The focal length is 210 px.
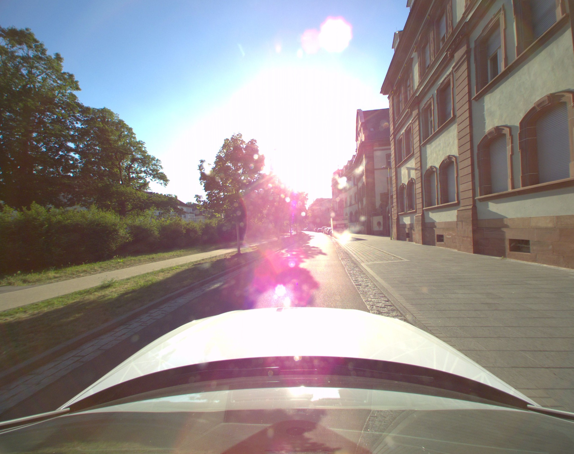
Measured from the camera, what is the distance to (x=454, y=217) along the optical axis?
37.2ft

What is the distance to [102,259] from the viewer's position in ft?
33.9

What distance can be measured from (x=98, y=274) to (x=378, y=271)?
32.9 ft

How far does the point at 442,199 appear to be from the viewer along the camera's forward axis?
12381 mm

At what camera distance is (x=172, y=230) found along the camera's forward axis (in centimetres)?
1591

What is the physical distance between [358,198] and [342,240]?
24.3m

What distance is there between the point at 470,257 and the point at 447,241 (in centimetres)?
387

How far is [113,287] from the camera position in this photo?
584 centimetres

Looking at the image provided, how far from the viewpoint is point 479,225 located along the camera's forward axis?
9.41 metres

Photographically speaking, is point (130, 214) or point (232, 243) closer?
point (232, 243)

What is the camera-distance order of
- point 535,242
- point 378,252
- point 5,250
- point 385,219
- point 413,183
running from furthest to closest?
point 385,219, point 413,183, point 378,252, point 5,250, point 535,242

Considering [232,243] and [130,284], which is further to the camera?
[232,243]

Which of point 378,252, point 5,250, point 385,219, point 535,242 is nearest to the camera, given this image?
point 535,242

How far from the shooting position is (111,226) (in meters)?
10.9

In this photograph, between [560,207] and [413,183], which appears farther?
[413,183]

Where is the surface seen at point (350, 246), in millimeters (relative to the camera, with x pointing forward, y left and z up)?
(16486, -4588, -1581)

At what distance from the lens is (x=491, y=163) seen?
8.98m

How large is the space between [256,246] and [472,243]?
46.3 ft

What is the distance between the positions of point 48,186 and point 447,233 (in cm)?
4192

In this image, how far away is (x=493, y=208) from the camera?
28.1 ft

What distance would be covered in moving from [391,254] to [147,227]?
14.6 meters

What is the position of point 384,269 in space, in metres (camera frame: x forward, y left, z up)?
(7.25, -3.15, -1.47)

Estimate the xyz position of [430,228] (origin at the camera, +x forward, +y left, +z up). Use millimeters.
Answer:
(13932, -9057, -162)
